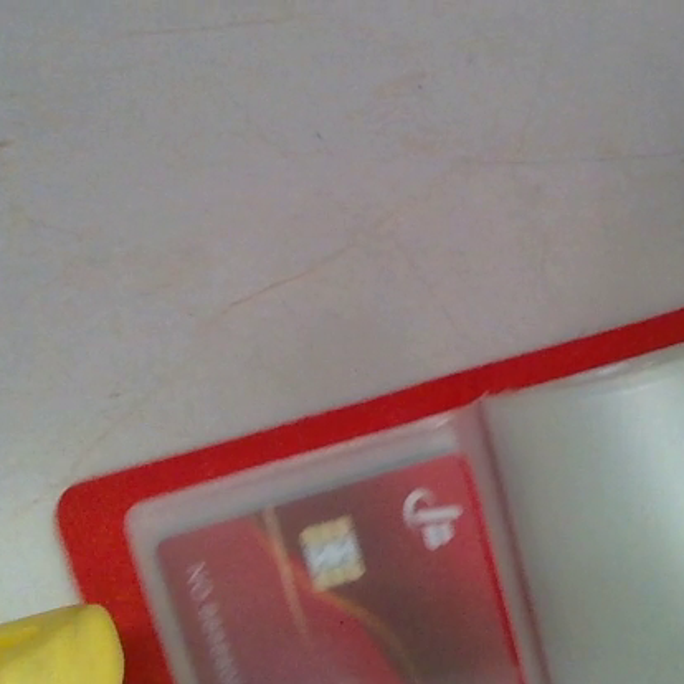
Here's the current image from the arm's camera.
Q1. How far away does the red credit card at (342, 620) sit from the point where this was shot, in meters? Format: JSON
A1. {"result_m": 0.119}

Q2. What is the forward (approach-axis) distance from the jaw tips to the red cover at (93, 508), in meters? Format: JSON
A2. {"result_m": 0.023}

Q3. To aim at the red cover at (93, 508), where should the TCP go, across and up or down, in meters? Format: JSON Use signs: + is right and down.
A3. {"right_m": -0.060, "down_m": -0.006}

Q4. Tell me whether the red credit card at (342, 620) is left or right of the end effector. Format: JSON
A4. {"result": "left"}

